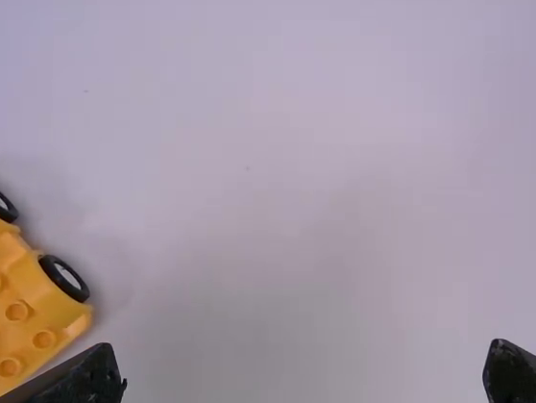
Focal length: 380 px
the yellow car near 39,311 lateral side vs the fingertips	left
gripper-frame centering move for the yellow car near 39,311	10.9 centimetres left, 2.7 centimetres down
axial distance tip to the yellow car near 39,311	5.3 centimetres
